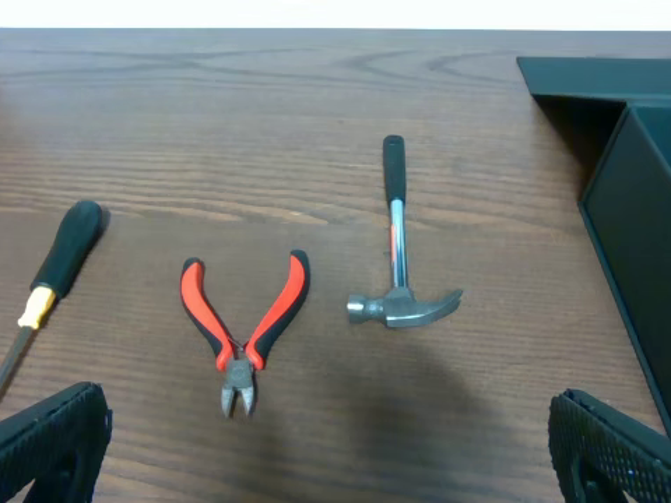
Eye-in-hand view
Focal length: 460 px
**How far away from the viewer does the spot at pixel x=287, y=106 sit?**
431 millimeters.

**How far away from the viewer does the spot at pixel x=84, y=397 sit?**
87 millimeters.

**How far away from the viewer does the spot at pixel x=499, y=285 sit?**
281 millimeters.

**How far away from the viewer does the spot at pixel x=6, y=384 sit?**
239 millimeters.

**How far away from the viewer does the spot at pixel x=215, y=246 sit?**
308 millimeters.

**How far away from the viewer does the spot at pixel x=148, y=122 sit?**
418 millimeters.

